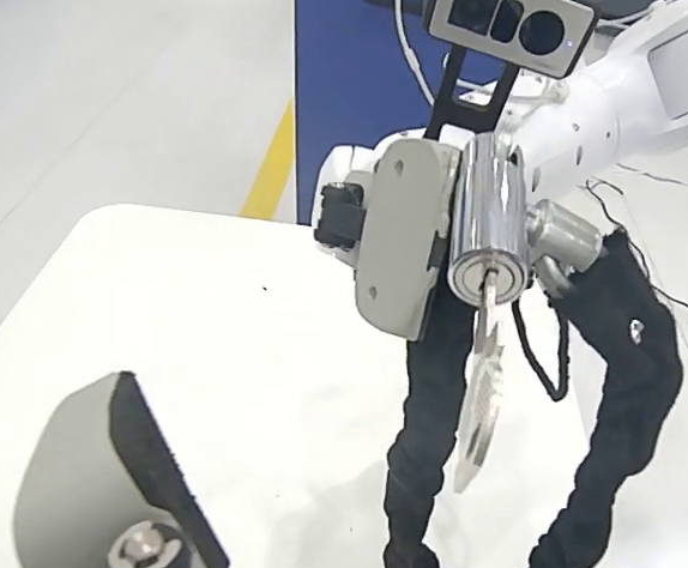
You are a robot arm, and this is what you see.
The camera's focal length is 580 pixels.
Estimate the camera's range to pixel x=663, y=493. No need to be exact. -> roughly 45 inches
Given pixel x=281, y=351 and pixel x=249, y=18, return the one closer to the camera. -> pixel x=281, y=351
From the camera, how far is pixel x=162, y=151? No need to be exact. -> roughly 87 inches
Could you figure out which of pixel x=40, y=279 and pixel x=0, y=406 is farther away? -> pixel x=40, y=279
Depth to pixel x=102, y=235, please. No need to be exact. -> roughly 30 inches
